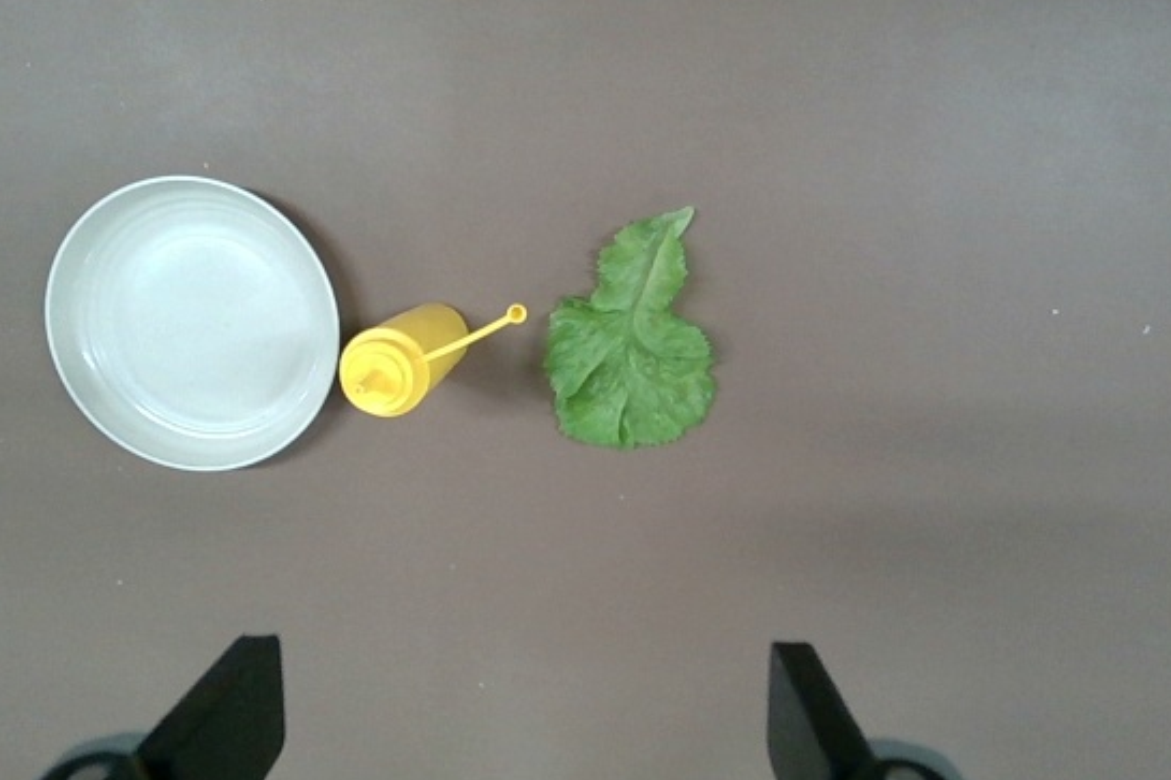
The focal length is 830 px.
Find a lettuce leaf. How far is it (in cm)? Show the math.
Position in the image: (632, 340)
Opposite edges: (612, 241), (641, 445)
Apparent span = sqrt((641 - 612)^2 + (445 - 241)^2) = 206 px
Actual span: about 14.1 cm
Distance from the camera = focal length * actual span / apparent span = 830 * 14.1 / 206 = 56.8 cm
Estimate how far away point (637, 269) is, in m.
0.546
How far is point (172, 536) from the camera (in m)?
0.604
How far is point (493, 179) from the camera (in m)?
0.554
